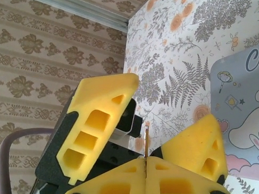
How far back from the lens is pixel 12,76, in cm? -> 63.4 cm
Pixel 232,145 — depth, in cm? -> 20.5 cm
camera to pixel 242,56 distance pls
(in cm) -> 21.1 cm
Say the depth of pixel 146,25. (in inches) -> 24.1 in
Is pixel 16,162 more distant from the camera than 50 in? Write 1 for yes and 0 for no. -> 0
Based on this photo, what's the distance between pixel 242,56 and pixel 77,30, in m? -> 0.646 m
